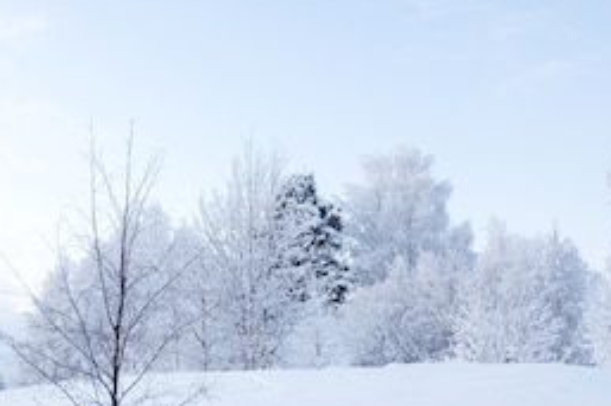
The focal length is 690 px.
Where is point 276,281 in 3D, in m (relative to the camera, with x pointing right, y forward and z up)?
(-1.17, 27.04, -3.03)

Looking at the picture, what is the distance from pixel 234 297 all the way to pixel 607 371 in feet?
55.2

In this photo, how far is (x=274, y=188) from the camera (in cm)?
2776

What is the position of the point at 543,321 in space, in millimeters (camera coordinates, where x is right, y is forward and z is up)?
(9729, 29539, -4876)

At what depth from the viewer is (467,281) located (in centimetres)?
3356

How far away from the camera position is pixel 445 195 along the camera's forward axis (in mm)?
44881

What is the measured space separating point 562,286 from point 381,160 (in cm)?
1363

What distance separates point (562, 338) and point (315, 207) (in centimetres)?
1457

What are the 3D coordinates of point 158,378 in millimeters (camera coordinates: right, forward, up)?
(-3110, 14461, -3668)

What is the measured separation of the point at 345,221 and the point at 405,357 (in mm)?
10671

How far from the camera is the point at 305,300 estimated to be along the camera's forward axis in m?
31.9

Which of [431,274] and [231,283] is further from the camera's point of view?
[431,274]

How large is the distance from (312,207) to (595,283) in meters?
15.9

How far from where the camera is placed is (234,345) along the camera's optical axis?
89.9 ft

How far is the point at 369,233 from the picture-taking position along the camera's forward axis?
4362 cm

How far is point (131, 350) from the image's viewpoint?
73.8 ft

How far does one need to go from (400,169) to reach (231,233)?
1953 cm

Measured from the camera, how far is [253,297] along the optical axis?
2653 cm

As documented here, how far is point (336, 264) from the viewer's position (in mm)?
41705
